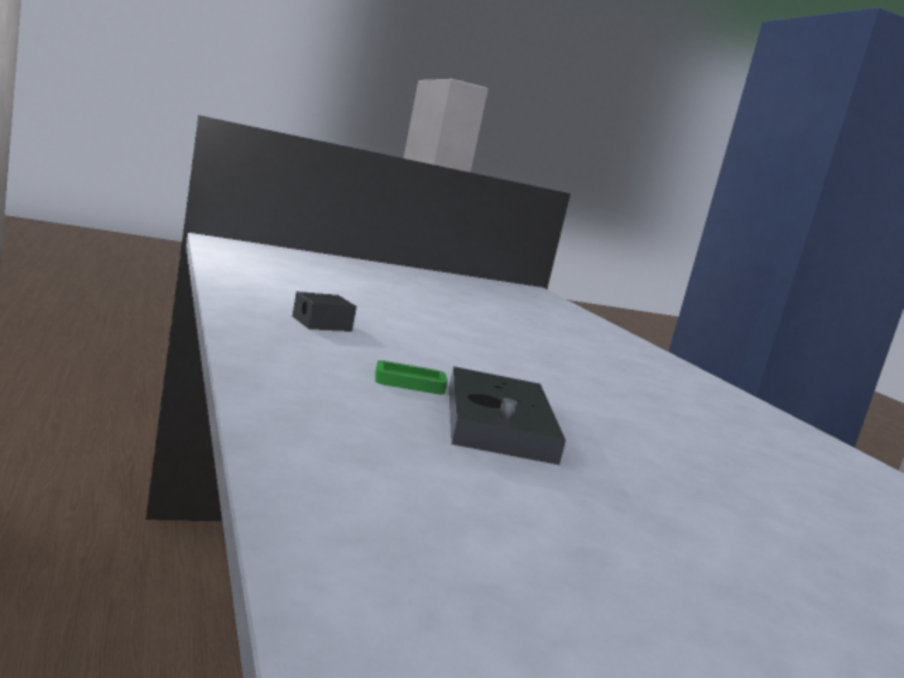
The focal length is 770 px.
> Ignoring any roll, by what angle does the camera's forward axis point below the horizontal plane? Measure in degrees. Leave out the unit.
13
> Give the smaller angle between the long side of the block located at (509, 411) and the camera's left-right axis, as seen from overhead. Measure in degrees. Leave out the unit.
89
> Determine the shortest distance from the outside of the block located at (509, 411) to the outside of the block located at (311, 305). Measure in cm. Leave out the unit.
22.5
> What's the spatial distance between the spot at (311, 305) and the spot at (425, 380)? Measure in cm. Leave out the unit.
25.0
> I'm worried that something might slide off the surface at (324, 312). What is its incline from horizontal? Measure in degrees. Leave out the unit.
90
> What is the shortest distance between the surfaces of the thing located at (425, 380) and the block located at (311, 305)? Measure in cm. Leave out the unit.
17.3
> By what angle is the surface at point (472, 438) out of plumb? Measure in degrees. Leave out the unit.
0
